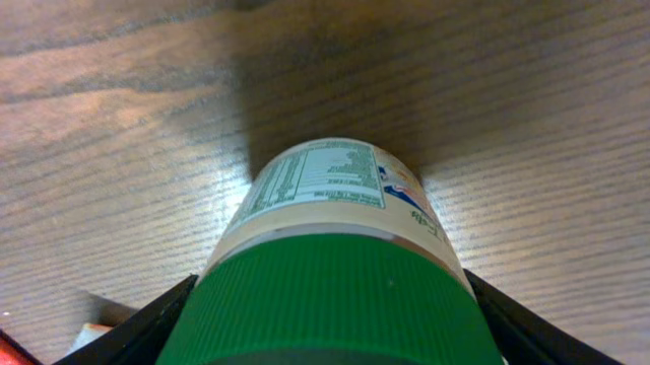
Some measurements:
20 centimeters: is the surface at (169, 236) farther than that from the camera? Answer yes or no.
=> no
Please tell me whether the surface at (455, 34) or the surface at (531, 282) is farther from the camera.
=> the surface at (531, 282)
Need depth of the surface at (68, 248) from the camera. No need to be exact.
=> 14 centimeters
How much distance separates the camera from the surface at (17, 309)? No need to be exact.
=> 16 centimeters
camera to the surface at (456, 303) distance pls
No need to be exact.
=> 6 centimeters
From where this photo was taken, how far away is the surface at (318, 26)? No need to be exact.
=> 10 centimeters
